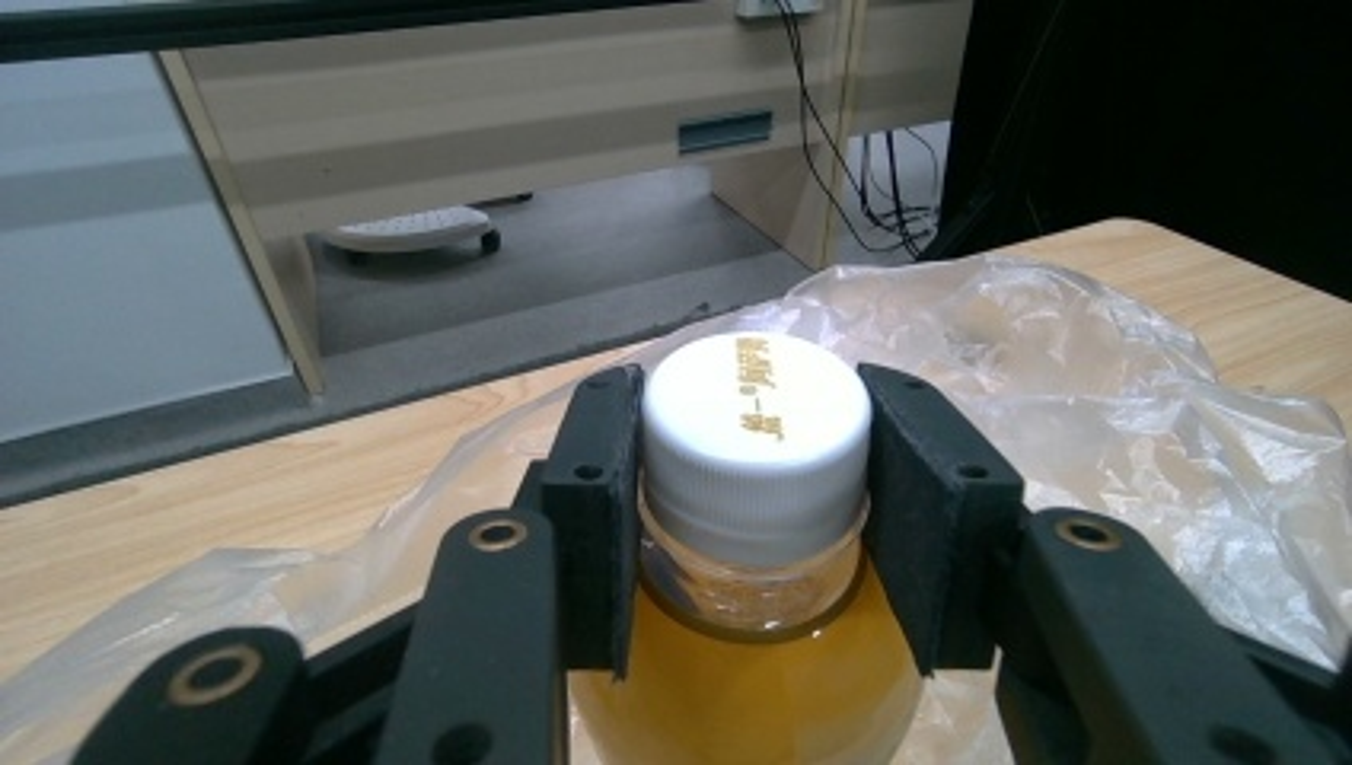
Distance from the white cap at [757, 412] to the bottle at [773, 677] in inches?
1.2 in
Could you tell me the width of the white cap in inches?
1.0 in
